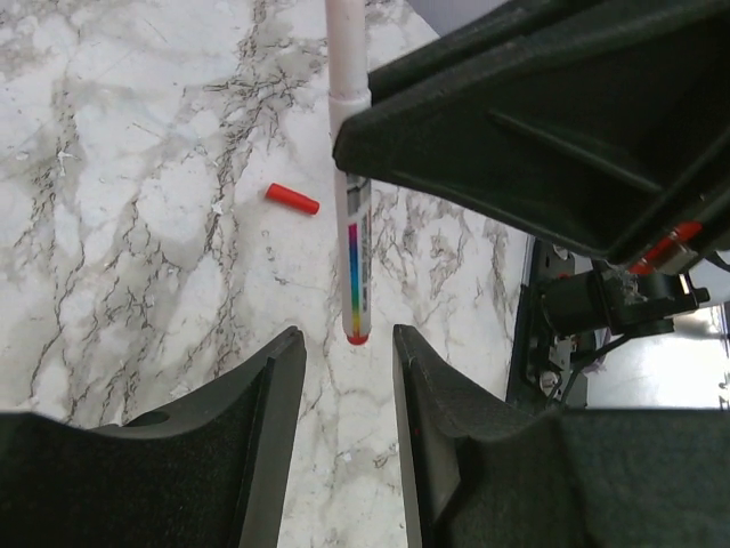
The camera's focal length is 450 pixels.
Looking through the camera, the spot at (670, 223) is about 11.1 cm away.
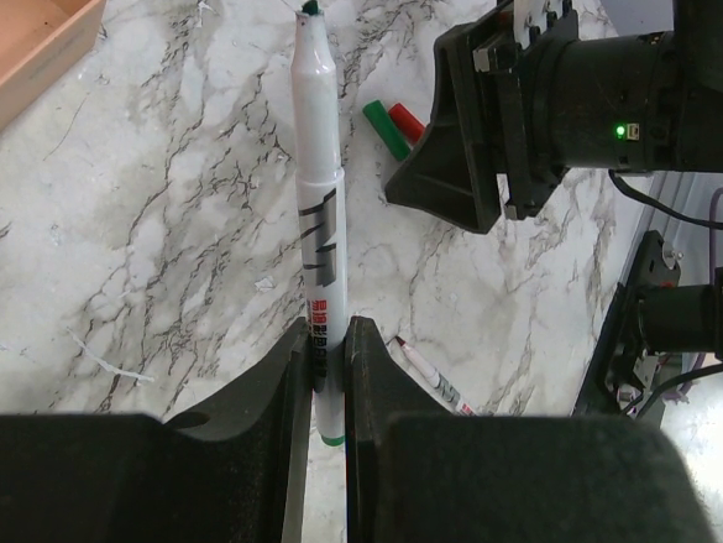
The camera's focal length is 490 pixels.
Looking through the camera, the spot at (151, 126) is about 23.3 cm away.
